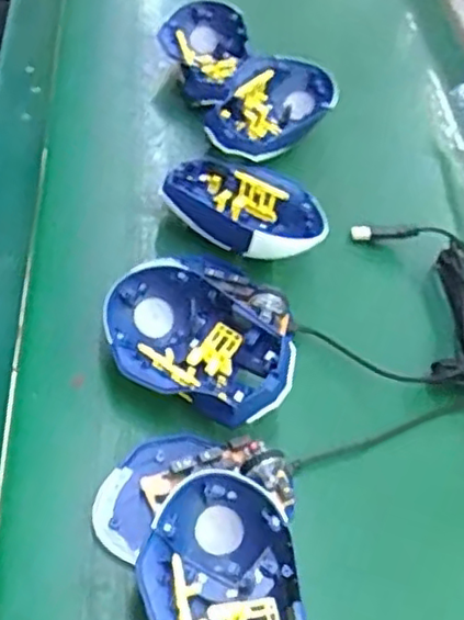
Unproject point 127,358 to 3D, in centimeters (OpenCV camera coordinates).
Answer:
(-6.3, 2.9, 42.3)

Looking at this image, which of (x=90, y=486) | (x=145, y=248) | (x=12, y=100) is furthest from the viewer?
(x=12, y=100)

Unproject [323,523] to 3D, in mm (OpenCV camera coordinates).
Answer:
(57, 138, 463)

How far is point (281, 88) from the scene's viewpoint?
62.5 cm

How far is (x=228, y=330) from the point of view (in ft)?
1.453

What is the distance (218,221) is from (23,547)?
9.70 inches

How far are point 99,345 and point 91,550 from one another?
134 millimetres

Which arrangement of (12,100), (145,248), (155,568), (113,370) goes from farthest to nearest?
(12,100) → (145,248) → (113,370) → (155,568)

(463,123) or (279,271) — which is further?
(463,123)

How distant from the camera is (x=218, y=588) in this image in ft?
1.174

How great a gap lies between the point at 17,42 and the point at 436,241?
412 millimetres

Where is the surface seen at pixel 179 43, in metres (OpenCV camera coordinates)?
(-0.047, -0.225, 0.631)

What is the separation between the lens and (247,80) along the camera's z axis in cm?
60.2

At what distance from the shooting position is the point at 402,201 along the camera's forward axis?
0.627 metres

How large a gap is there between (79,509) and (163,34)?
429 mm

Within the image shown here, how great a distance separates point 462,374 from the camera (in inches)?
18.25

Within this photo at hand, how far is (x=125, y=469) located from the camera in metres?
0.401

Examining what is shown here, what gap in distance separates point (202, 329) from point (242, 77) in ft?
0.839

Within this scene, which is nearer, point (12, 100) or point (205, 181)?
point (205, 181)

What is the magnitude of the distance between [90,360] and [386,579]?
23.4 centimetres

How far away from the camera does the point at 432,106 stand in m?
0.651

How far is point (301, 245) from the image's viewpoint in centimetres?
49.0

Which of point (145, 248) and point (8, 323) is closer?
point (8, 323)
